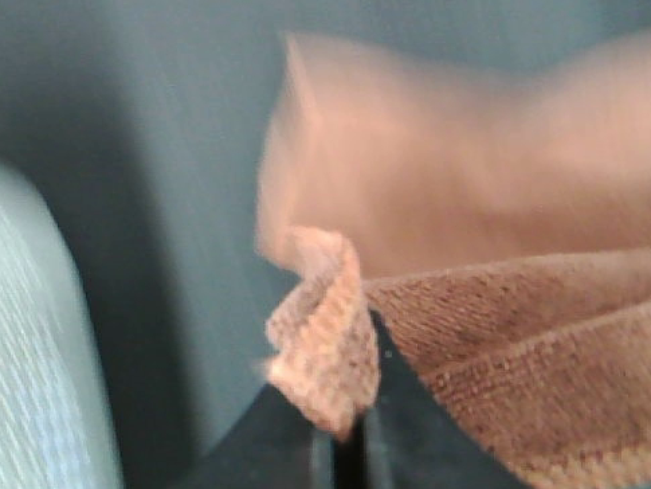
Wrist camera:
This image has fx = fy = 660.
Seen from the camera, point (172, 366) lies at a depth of 12.4 inches.
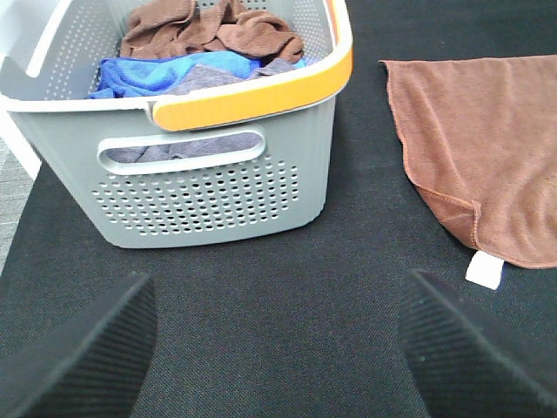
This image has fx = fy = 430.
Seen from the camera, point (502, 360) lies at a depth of 2.9 inches.
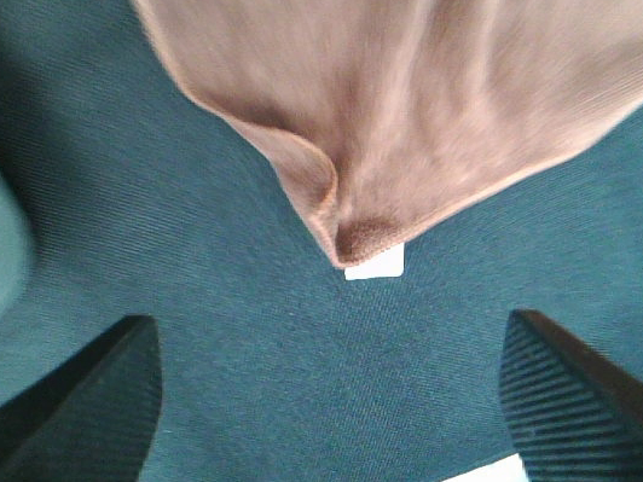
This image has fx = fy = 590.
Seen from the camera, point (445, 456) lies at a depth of 13.9 inches.
